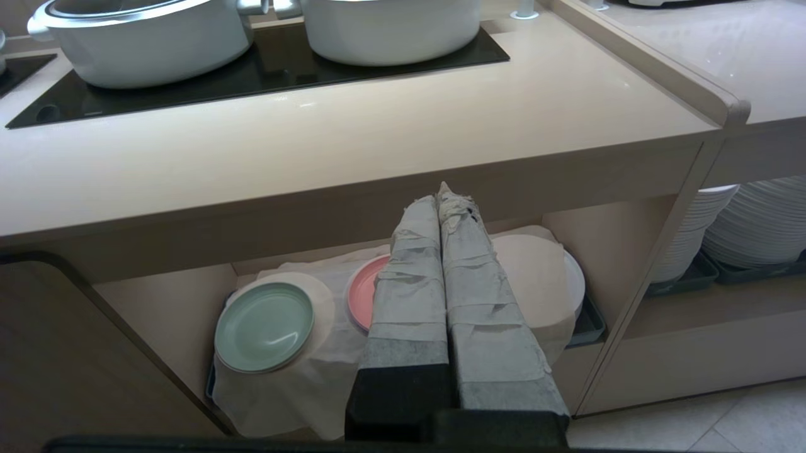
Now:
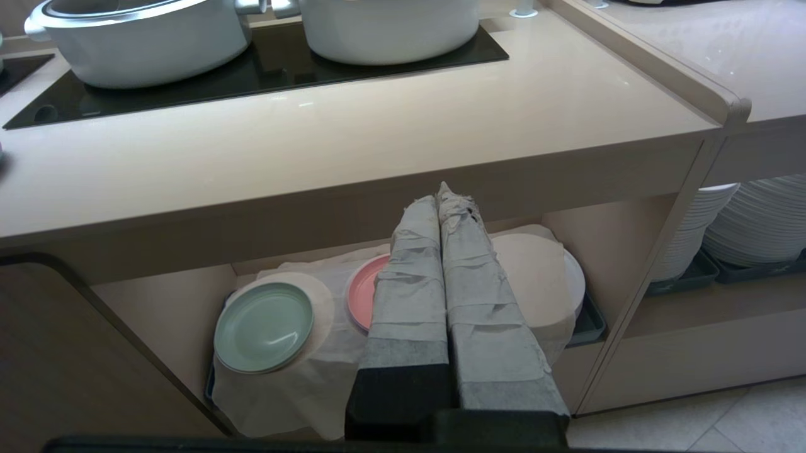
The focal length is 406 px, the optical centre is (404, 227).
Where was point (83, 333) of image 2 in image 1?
[84, 332]
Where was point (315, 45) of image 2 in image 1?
[316, 46]
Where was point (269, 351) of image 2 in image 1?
[270, 351]
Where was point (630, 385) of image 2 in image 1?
[630, 386]
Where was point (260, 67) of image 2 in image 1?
[262, 67]
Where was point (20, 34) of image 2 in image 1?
[23, 34]
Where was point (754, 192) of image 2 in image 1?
[753, 193]
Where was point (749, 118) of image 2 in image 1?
[749, 120]
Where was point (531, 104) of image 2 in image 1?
[532, 105]
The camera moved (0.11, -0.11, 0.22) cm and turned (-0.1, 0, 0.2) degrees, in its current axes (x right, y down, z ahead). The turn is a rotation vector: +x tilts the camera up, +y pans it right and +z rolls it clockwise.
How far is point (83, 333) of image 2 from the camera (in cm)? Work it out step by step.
Match in image 1: (84, 332)
Lens distortion: small
Corrected for the turn = (84, 332) rotated by (0.1, 0, -0.2) degrees = (85, 332)
Shift in x = 85 − 83 = 2 px, too small to triangulate
Estimated depth ≈ 52.9 cm
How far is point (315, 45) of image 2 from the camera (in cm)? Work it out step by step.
Match in image 1: (316, 46)
Lens distortion: small
Corrected for the turn = (316, 46) rotated by (0.1, 0, -0.2) degrees = (315, 45)
Shift in x = 315 − 315 = 0 px, too small to triangulate
Estimated depth ≈ 68.0 cm
